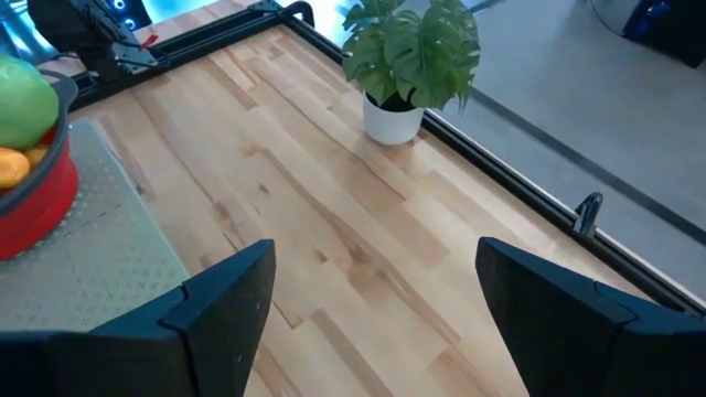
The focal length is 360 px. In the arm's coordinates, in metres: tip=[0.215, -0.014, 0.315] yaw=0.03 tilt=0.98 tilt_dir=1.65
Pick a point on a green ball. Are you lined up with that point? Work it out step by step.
Green ball: at (28, 95)
Going straight down, the gripper lands at: (380, 394)
Error right in the picture ~ -0.266 m
Error up in the picture ~ 0.173 m
Picture right, in the arm's axes = (cos(yaw), sin(yaw)) = (cos(0.03), sin(0.03)) = (1.000, 0.030)
Picture up, in the arm's axes = (-sin(yaw), cos(yaw)) = (-0.030, 1.000)
Move = error right * picture right + error up * picture up = -0.266 * (1.000, 0.030) + 0.173 * (-0.030, 1.000) = (-0.271, 0.165) m
Target = tip + move = (0.215, -0.014) + (-0.271, 0.165) = (-0.056, 0.151) m
Length of the move = sqrt((-0.271)**2 + 0.165**2) = 0.317 m
Lined up (within 0.02 m)? 0.317 >= 0.02, so no
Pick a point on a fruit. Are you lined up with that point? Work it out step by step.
Fruit: at (15, 167)
Going straight down, the gripper lands at: (380, 394)
Error right in the picture ~ -0.271 m
Error up in the picture ~ 0.125 m
Picture right, in the arm's axes = (cos(yaw), sin(yaw)) = (cos(0.03), sin(0.03)) = (1.000, 0.030)
Picture up, in the arm's axes = (-sin(yaw), cos(yaw)) = (-0.030, 1.000)
Move = error right * picture right + error up * picture up = -0.271 * (1.000, 0.030) + 0.125 * (-0.030, 1.000) = (-0.275, 0.117) m
Target = tip + move = (0.215, -0.014) + (-0.275, 0.117) = (-0.060, 0.103) m
Length of the move = sqrt((-0.275)**2 + 0.117**2) = 0.299 m
Lined up (within 0.02 m)? 0.299 >= 0.02, so no
